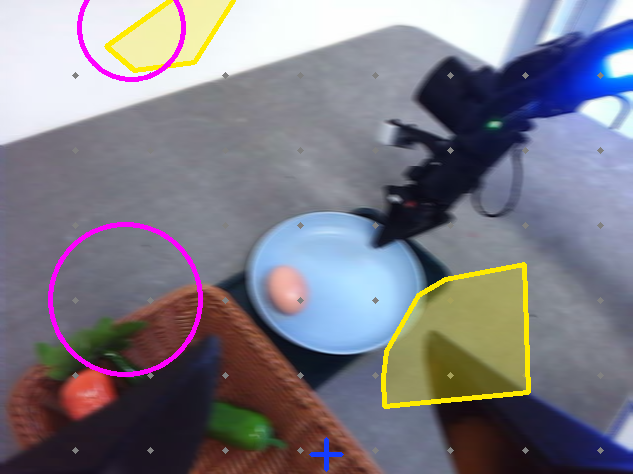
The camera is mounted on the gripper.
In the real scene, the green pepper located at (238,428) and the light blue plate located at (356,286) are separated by 9 inches, point to point.
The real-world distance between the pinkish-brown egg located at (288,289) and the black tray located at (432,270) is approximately 8 inches.
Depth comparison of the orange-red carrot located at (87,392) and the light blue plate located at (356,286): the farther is the light blue plate.
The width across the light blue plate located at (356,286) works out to 8 inches.
